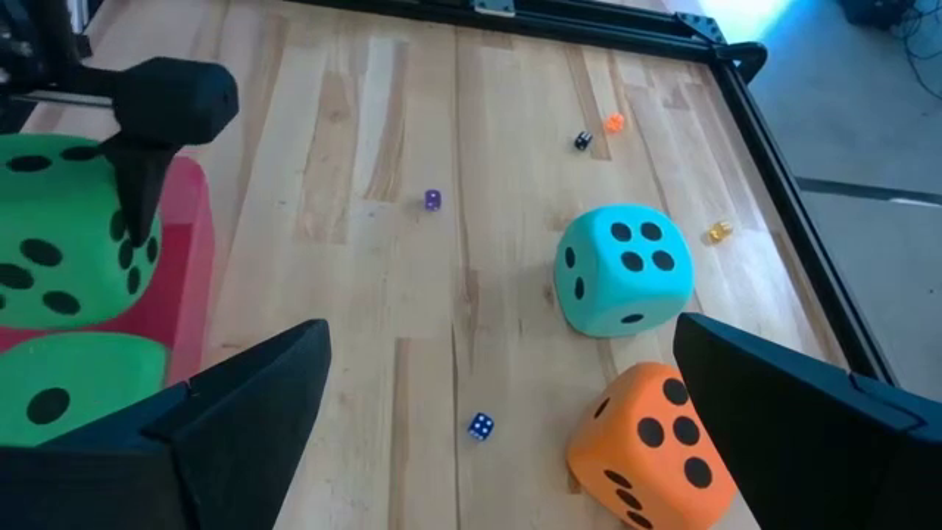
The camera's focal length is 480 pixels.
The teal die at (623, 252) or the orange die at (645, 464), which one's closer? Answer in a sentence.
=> Checking the orange die at (645, 464) against the teal die at (623, 252), the one with less depth is the orange die.
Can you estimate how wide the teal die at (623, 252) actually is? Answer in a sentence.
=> A gripper closing on the teal die at (623, 252) needs an opening of about 103 mm.
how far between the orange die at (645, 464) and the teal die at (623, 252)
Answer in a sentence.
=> The teal die at (623, 252) lies at a distance from the orange die at (645, 464) of about 143 mm.
